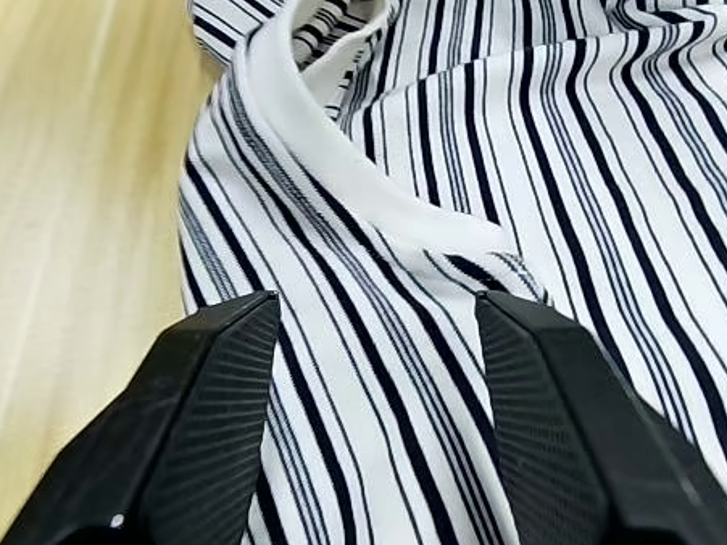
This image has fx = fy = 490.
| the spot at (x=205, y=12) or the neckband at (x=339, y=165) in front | the neckband at (x=339, y=165) |
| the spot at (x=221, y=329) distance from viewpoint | 7.5 centimetres |
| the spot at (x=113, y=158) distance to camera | 20.8 centimetres |
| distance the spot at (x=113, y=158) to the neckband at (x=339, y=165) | 11.5 centimetres |
